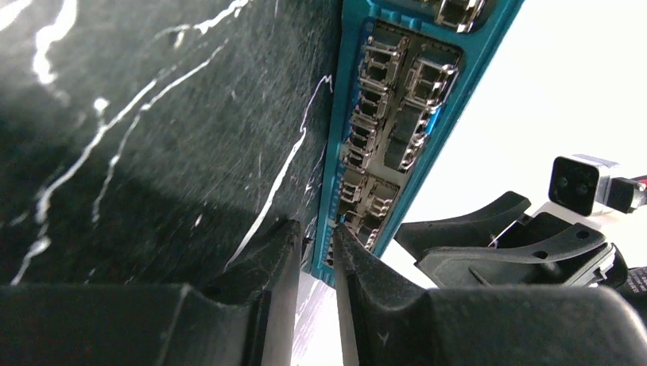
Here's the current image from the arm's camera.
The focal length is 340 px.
Prompt: Of the point at (x=262, y=47) and the point at (x=354, y=12), which sits deeper in the scene? Answer in a sentence.
Response: That's the point at (x=354, y=12).

Prompt: Say the depth of the point at (x=291, y=182). Tell me briefly.
Response: 12.5 cm from the camera.

Prompt: Which is nearer to the camera, would you say: the point at (x=421, y=311) or the point at (x=429, y=150)? Answer in a sentence.
Response: The point at (x=421, y=311) is the nearer one.

Prompt: Please report the distance between the lens and the point at (x=370, y=211). Tell me briefly.
Response: Around 16.0 cm.

